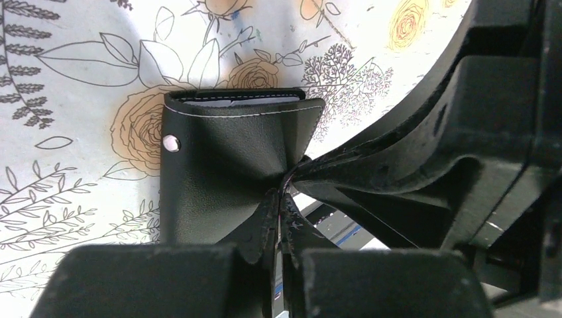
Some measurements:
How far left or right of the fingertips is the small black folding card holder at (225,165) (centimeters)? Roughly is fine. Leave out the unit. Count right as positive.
-2

